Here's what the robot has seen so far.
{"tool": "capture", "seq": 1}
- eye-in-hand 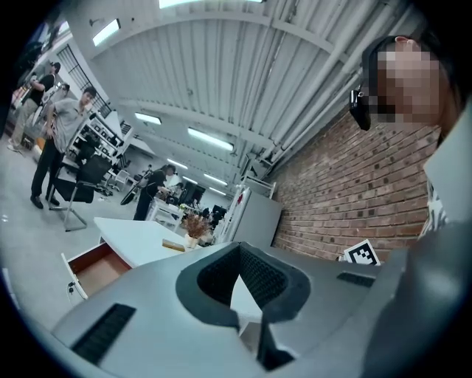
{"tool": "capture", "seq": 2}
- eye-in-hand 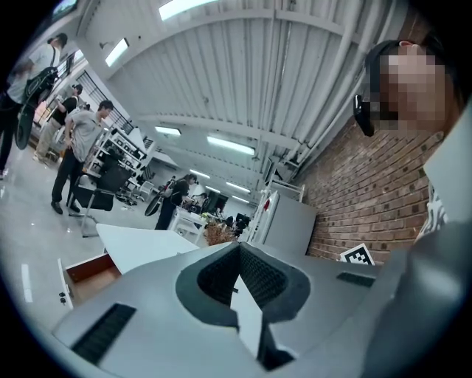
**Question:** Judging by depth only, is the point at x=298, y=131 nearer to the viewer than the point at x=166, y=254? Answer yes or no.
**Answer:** no

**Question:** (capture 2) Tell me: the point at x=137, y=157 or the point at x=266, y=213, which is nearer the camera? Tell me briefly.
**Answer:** The point at x=266, y=213, by the look of it.

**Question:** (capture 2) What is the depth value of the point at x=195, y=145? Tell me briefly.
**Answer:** Maybe 12.5 ft.

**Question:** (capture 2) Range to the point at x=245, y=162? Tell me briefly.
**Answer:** Estimated at 12.0 ft.

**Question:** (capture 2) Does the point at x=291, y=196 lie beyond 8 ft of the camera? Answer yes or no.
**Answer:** no

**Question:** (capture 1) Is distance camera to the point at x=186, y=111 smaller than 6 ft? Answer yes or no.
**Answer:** no

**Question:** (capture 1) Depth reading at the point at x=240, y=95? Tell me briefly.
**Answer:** Roughly 5.2 ft.

